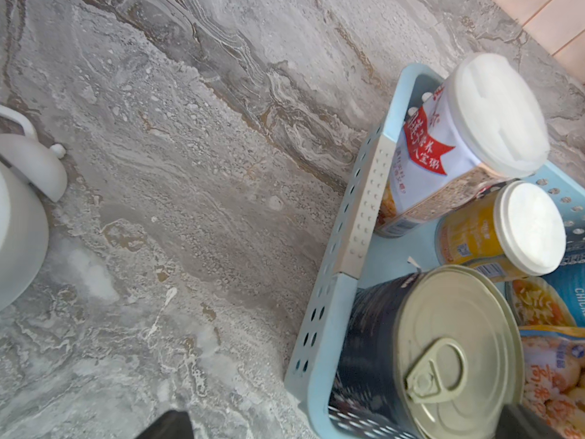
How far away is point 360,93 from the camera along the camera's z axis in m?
0.29

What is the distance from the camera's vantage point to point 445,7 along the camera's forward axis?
1.177 ft

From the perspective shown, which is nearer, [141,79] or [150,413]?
[150,413]

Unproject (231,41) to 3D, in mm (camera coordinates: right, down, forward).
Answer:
(-43, -124, 260)

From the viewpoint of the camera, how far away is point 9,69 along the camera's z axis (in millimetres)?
213

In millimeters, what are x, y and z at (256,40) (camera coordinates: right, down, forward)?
(-25, -130, 267)

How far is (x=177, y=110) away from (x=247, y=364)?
0.16 m

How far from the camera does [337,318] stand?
155 millimetres

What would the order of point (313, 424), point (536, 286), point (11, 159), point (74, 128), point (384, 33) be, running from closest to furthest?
point (313, 424)
point (11, 159)
point (74, 128)
point (536, 286)
point (384, 33)

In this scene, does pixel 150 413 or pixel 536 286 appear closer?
pixel 150 413

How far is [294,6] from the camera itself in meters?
0.29

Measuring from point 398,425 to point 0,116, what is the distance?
0.25m

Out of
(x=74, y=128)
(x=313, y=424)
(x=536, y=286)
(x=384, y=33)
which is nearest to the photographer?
(x=313, y=424)

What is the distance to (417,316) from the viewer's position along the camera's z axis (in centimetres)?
14.5

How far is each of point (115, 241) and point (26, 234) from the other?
0.128 feet

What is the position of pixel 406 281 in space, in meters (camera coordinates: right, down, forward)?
(0.059, 0.030, 0.159)

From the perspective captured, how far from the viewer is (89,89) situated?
0.22 meters

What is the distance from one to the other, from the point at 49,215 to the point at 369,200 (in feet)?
0.56

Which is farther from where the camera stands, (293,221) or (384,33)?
(384,33)

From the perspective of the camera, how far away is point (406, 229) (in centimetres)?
23.1

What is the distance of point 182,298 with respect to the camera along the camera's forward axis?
0.20 meters

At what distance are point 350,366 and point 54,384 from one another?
5.79 inches

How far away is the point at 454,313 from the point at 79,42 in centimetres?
26.4
